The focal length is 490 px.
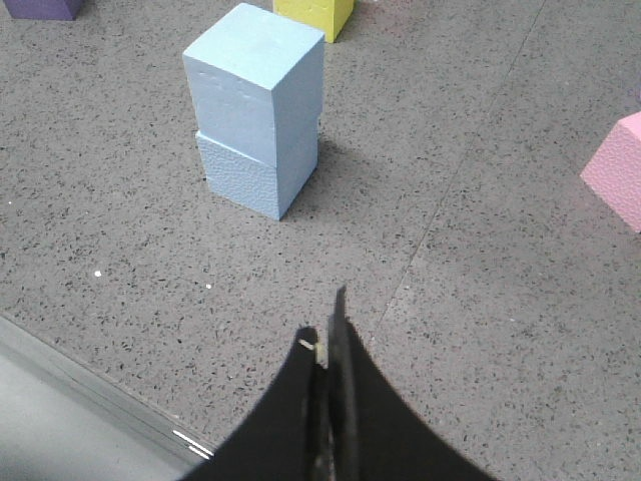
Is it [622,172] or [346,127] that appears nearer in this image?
[622,172]

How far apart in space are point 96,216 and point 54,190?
0.042 m

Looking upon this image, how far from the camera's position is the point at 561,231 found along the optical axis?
14.06 inches

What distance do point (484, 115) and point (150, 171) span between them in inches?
10.98

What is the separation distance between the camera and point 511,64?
0.464 metres

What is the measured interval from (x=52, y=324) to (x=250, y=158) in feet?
0.522

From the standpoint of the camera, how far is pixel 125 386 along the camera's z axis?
0.940 ft

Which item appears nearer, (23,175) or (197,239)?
(197,239)

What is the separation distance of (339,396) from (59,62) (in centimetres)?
46.3

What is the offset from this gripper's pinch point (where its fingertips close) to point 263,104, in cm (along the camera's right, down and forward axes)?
(-3.2, -9.9, 15.2)

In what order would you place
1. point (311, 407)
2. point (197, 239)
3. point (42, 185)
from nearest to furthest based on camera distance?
point (311, 407) < point (197, 239) < point (42, 185)

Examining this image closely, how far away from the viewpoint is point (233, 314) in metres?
0.314

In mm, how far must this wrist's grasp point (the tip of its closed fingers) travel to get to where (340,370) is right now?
25

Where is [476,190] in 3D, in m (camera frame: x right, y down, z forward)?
(0.121, -0.029, 0.377)

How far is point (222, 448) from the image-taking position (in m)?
0.069

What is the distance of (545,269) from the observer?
1.113ft

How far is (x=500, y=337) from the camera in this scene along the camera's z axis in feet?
1.016

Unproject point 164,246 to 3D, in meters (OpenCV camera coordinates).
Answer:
(-0.105, 0.012, 0.341)

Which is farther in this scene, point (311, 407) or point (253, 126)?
point (253, 126)

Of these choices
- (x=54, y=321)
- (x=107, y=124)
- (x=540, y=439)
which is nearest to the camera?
(x=540, y=439)

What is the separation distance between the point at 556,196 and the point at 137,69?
1.206 ft

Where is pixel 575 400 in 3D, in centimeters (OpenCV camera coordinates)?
(15.0, 10.0, 28.9)

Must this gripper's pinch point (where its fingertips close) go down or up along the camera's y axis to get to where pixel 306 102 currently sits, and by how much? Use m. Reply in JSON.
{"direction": "up", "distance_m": 0.110}

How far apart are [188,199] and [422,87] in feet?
0.752

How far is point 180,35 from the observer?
474 millimetres

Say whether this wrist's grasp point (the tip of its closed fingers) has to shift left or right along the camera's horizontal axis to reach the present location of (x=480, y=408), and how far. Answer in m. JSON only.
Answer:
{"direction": "right", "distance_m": 0.090}

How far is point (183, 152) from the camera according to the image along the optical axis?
0.390 m
